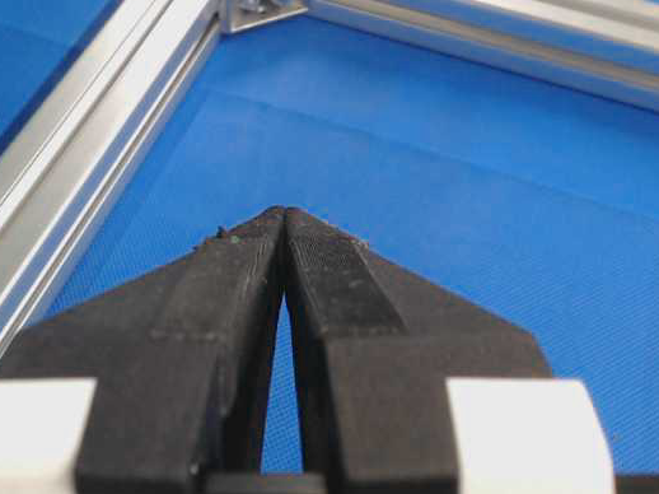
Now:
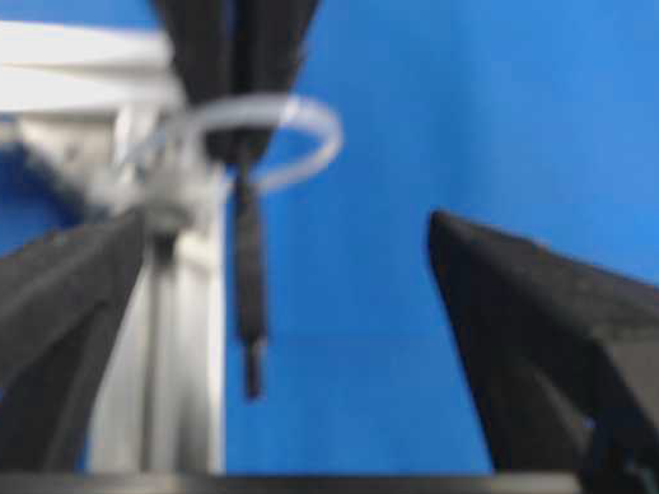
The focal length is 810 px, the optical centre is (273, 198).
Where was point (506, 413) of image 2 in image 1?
on the gripper
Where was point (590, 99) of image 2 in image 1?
out of view
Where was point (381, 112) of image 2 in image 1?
out of view
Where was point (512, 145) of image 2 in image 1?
out of view
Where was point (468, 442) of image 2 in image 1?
out of view
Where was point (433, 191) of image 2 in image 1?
out of view
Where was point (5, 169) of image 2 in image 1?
out of view
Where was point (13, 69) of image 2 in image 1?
out of view
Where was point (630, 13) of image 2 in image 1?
out of view
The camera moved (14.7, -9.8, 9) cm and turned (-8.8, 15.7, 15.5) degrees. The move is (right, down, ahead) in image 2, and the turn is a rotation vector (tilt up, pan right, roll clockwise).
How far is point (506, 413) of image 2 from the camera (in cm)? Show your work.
Match in image 1: it moves with the camera, so can't triangulate
Depth by eye ≈ 12.2 cm
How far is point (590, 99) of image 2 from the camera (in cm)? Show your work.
Match in image 1: out of view, so can't triangulate
Depth by eye ≈ 29.1 cm
